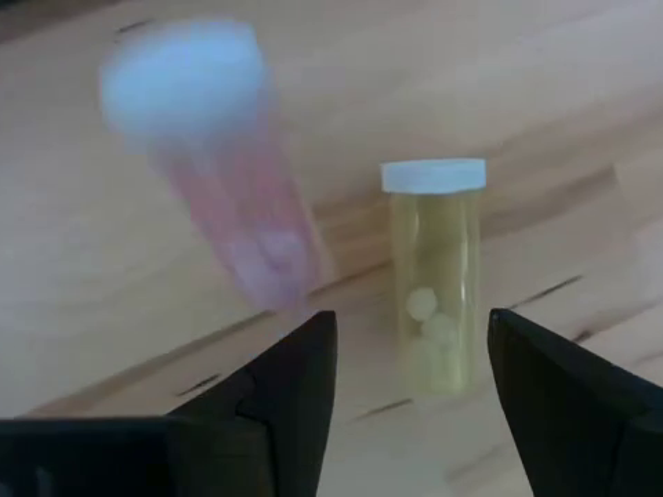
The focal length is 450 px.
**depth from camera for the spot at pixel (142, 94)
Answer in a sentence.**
Measured from the camera, the spot at pixel (142, 94) is 4.7 in away.

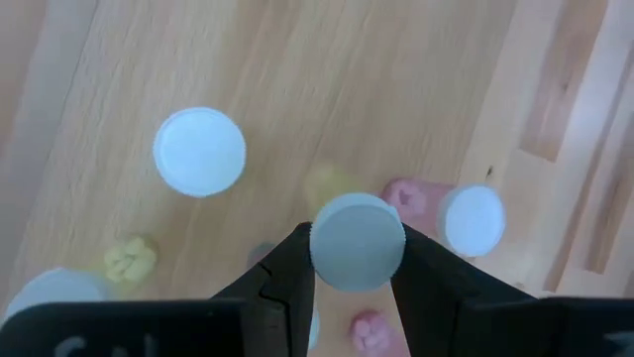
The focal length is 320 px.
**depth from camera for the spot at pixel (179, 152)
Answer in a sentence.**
Measured from the camera, the spot at pixel (179, 152) is 3.6 in away.

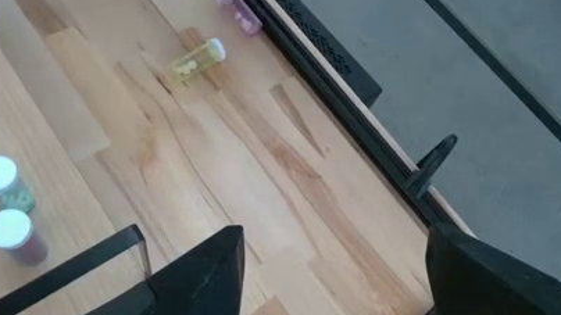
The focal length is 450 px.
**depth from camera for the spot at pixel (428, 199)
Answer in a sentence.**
Measured from the camera, the spot at pixel (428, 199) is 19.3 in away.

